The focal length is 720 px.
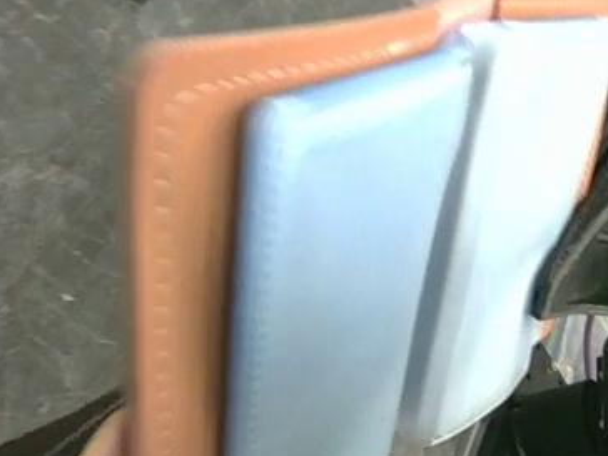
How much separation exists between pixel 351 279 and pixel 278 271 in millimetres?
23

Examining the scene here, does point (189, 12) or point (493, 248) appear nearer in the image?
point (493, 248)

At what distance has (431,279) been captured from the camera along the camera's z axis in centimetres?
14.5

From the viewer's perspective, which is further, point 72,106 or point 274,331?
point 72,106

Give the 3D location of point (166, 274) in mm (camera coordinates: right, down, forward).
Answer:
(-14, 5, 78)

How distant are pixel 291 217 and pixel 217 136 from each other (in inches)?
0.54

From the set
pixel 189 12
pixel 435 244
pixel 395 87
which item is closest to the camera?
pixel 395 87

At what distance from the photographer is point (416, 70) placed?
0.364 ft

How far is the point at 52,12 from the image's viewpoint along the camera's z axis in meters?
0.348

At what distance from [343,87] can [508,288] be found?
90 mm

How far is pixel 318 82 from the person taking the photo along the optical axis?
9.3 cm

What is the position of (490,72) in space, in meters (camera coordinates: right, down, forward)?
(0.034, -0.028, 0.128)

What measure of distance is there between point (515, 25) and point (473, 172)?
3.0cm

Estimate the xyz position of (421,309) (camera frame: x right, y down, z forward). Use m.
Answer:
(0.025, 0.017, 0.147)

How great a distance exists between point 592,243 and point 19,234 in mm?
211

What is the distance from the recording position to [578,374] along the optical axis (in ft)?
1.951

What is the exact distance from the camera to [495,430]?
0.463 meters

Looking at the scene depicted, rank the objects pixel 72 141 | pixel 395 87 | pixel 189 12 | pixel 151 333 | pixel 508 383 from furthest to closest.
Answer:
1. pixel 189 12
2. pixel 72 141
3. pixel 508 383
4. pixel 395 87
5. pixel 151 333

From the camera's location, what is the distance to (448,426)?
6.48 inches

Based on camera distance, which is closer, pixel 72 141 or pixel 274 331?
pixel 274 331

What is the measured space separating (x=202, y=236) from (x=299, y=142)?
0.015 meters

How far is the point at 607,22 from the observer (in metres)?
0.167

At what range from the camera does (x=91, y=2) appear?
36.8 cm
